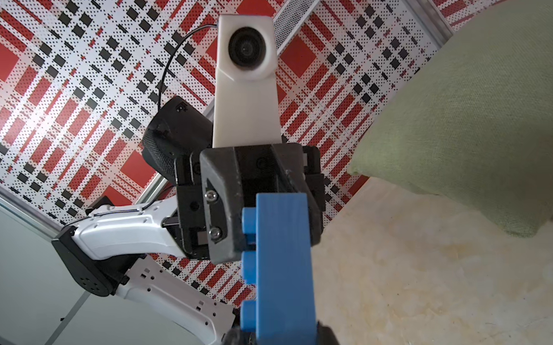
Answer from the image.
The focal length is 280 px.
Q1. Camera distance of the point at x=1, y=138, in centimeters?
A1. The z-distance from the camera to the point at x=1, y=138 is 68.0 cm.

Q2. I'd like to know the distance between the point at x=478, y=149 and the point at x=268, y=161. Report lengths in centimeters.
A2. The vector from the point at x=478, y=149 to the point at x=268, y=161 has a length of 28.2 cm.

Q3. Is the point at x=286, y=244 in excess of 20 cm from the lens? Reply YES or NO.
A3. NO

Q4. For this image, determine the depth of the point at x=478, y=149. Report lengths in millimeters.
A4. The point at x=478, y=149 appears at a camera distance of 324 mm.

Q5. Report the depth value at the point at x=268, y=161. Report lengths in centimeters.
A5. Along the camera's viewing axis, the point at x=268, y=161 is 17.5 cm out.

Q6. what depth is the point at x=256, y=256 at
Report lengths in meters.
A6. The camera sees the point at x=256, y=256 at a depth of 0.106 m.

